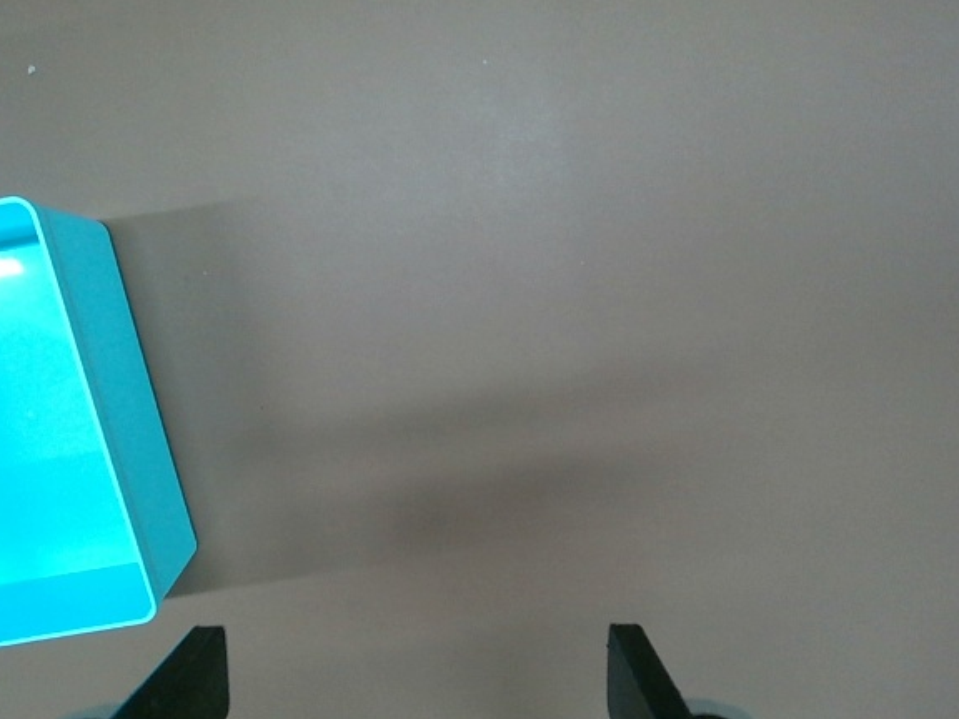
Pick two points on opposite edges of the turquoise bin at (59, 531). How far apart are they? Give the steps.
True size ≈ 32.4 cm
Edges: (59, 213), (59, 634)
Size in pixels = 634 − 213 = 421 px
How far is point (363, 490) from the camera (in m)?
0.573
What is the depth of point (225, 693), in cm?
15.4
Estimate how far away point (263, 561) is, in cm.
59.0
